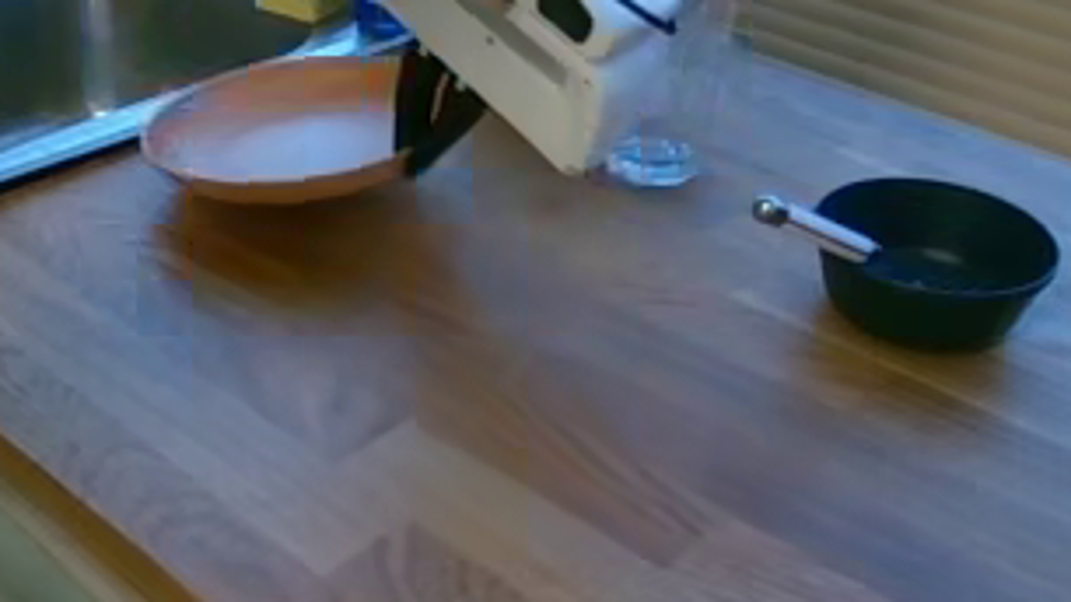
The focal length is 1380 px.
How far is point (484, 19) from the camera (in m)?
0.680
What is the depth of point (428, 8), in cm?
70.1
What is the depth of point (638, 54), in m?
0.647
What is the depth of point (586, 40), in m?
0.620
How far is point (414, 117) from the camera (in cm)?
75.7
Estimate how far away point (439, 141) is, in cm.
75.2
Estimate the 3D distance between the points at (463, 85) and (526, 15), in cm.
8.4
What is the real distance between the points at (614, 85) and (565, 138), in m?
0.048
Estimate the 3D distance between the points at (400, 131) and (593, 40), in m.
0.178
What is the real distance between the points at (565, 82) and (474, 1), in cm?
6.3
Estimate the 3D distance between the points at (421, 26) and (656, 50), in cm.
12.6
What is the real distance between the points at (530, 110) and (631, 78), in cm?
6.0
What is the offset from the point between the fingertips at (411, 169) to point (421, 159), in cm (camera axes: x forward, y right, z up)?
-2.8, 0.6, 0.4
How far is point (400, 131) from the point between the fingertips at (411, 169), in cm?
3.3
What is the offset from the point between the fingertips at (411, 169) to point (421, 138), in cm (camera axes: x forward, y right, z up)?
-3.6, 0.6, 1.4
